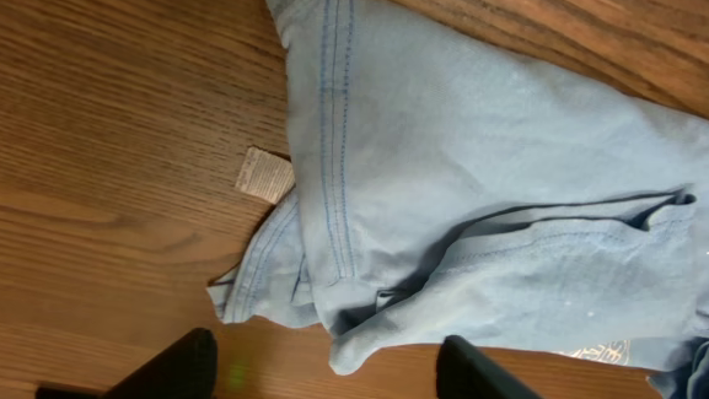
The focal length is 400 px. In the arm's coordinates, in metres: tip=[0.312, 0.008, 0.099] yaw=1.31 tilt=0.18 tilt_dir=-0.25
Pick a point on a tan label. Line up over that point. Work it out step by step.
Tan label: at (267, 177)
Going straight down, the gripper lands at: (328, 159)
Offset right in the picture ≈ -0.030 m
Offset up in the picture ≈ -0.019 m
Picture right, in the arm's axes = (cos(yaw), sin(yaw)) = (cos(1.31), sin(1.31)) = (0.258, 0.966)
Picture up, in the arm's axes = (-sin(yaw), cos(yaw)) = (-0.966, 0.258)
Move = offset right × picture right + offset up × picture up = -0.030 × (0.258, 0.966) + (-0.019) × (-0.966, 0.258) = (0.011, -0.034) m
Target = tip + move = (0.312, 0.008) + (0.011, -0.034) = (0.323, -0.026) m
Distance to move = √(0.011² + (-0.034)²) = 0.036 m
Lined up before the move (within 0.02 m)? 0.036 ≥ 0.02, so no
